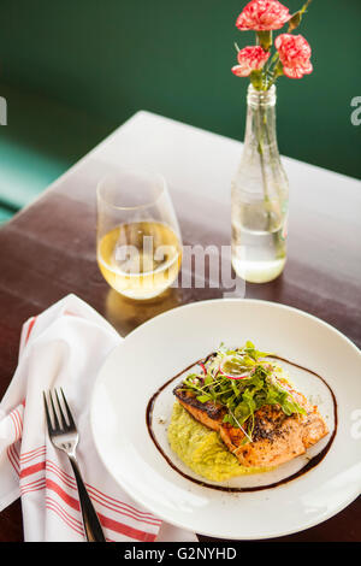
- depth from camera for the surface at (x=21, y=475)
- 817 mm
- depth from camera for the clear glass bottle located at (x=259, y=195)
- 934 mm
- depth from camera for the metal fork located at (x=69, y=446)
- 822 mm
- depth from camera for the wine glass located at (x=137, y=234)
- 937 mm
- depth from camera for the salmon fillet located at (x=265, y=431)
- 786 mm
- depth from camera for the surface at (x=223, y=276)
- 994 mm
